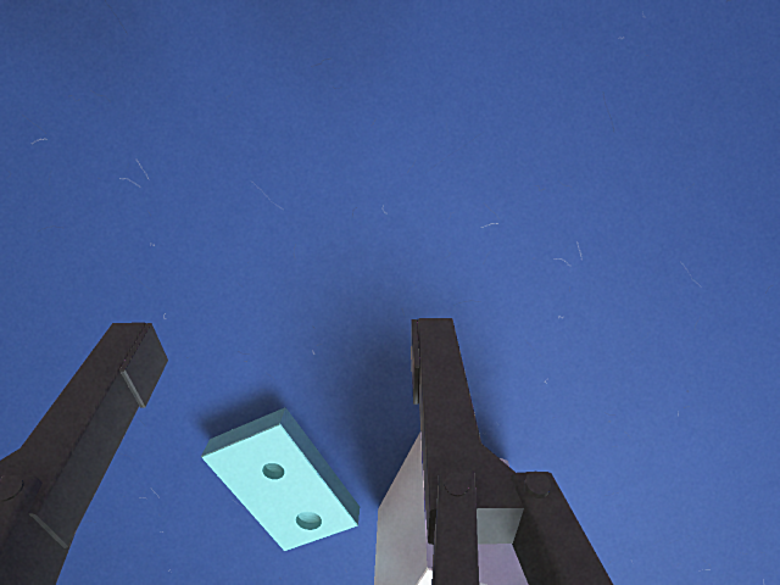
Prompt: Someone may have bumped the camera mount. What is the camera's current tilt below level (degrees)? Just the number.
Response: 65

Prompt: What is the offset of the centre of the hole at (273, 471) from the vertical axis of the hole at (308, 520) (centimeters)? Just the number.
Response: 3.9

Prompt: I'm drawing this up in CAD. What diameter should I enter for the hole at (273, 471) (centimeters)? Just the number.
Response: 1.1

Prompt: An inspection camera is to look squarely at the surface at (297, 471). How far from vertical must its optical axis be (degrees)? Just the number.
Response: 0

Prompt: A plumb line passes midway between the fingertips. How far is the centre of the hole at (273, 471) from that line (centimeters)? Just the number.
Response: 12.0

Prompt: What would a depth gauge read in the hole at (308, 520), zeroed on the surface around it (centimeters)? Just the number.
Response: 0.4

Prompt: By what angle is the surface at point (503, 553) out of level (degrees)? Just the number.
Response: 90

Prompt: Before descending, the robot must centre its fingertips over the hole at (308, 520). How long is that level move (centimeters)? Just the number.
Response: 15.2

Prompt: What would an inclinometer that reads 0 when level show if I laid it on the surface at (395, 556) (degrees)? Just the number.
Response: 90

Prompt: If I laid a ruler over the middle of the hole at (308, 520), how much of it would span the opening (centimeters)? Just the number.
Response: 1.4

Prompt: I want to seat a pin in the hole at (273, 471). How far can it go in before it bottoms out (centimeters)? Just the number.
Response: 0.5

